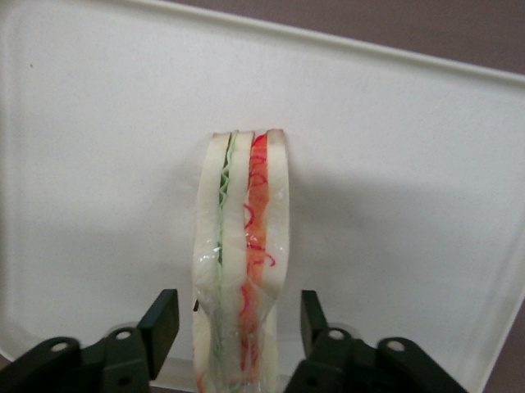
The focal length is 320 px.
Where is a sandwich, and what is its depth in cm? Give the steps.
Location: (243, 262)
Opposite edges: (192, 261), (288, 261)
Span in the image = 288 - 192 = 96 px
Actual span ≈ 4.7 cm
Distance from the camera = focal length * actual span / span in the image = 320 * 4.7 / 96 = 15.7 cm
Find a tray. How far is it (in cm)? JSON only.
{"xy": [98, 164], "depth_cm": 21.2}
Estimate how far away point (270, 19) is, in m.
0.191
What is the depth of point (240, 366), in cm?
15.9
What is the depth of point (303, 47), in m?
0.194
